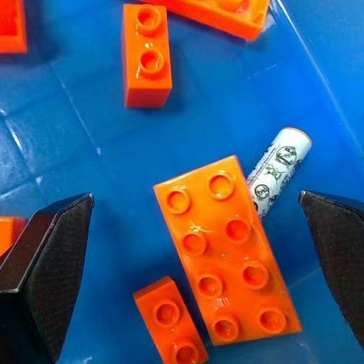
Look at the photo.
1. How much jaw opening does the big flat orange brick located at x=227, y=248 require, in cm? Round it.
3
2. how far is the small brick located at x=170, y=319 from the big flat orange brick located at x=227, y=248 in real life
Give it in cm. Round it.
3
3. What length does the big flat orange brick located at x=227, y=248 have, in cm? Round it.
6
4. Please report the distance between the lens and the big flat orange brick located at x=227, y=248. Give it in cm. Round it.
10
